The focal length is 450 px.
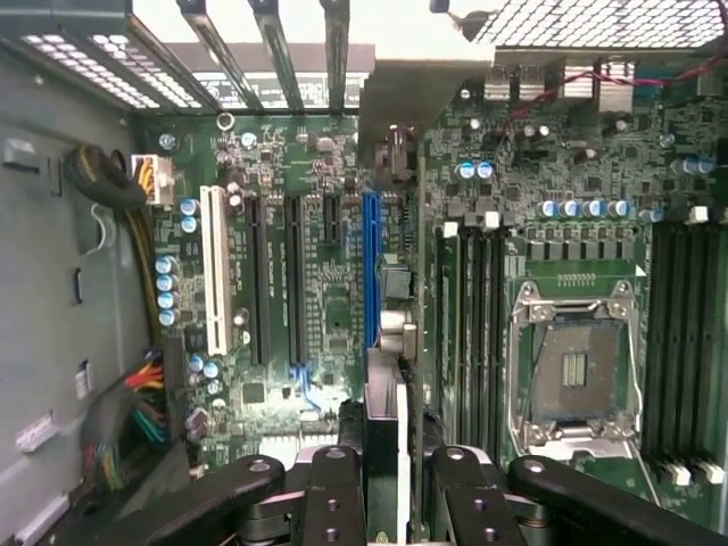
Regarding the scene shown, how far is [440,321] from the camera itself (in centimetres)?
24.6

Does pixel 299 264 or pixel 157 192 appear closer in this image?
pixel 157 192

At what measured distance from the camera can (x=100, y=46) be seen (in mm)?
145

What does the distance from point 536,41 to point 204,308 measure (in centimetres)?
20.6

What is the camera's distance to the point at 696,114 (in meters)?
0.25

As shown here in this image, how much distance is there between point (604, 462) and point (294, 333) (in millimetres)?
198

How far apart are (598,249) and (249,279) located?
0.19 m

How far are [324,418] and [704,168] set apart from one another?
24.9cm

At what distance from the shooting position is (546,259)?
0.25 meters

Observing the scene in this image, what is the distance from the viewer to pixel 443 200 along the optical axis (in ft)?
0.79

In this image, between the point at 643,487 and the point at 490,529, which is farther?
the point at 643,487

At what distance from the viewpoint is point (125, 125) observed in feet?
0.73

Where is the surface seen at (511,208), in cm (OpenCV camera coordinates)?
(8.1, -3.8, 24.4)

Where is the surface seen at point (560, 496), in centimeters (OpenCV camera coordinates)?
(4.0, 4.4, 8.9)

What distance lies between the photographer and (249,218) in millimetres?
228

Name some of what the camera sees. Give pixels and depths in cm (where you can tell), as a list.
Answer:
- empty processor socket (576, 370): 25.5 cm
- gpu (385, 405)
- green motherboard (320, 307): 24.3 cm

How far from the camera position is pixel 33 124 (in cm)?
15.5
